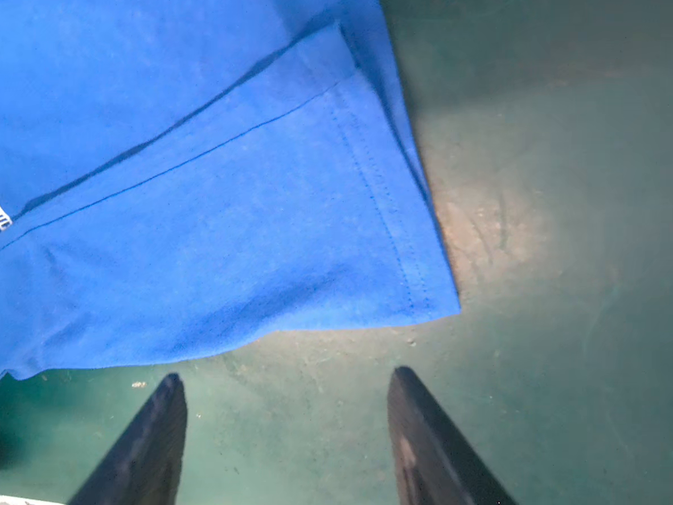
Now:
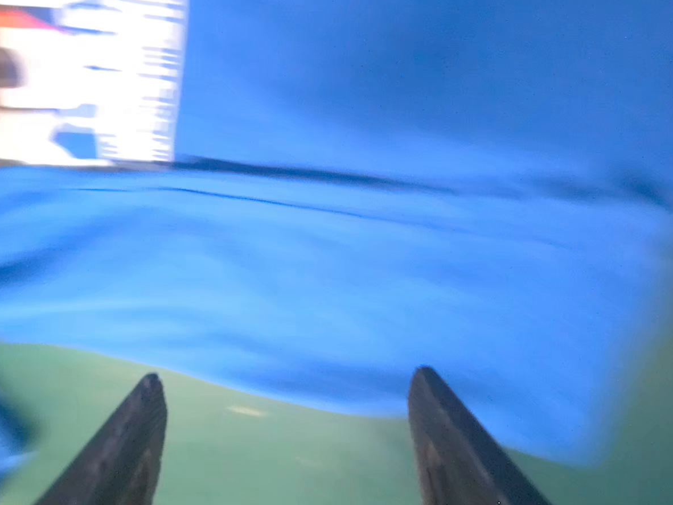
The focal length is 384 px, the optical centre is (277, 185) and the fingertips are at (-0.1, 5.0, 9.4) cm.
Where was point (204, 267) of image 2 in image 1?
[75, 279]
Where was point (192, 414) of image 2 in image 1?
[111, 396]
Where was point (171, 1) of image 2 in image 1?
out of view
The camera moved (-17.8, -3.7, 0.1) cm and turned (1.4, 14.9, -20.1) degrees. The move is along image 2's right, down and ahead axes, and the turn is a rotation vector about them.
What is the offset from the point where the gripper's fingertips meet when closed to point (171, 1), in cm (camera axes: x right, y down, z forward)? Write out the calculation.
Same point in image 1: out of view, so can't triangulate
Depth ≈ 15.0 cm
Right of the camera ≈ -4.2 cm
Down from the camera ≈ -6.8 cm
Offset = (right, down, depth) - fingertips = (-4.2, -6.8, 15.0) - (-0.1, 5.0, 9.4) = (-4.1, -11.8, 5.6) cm
Between the fingers? no
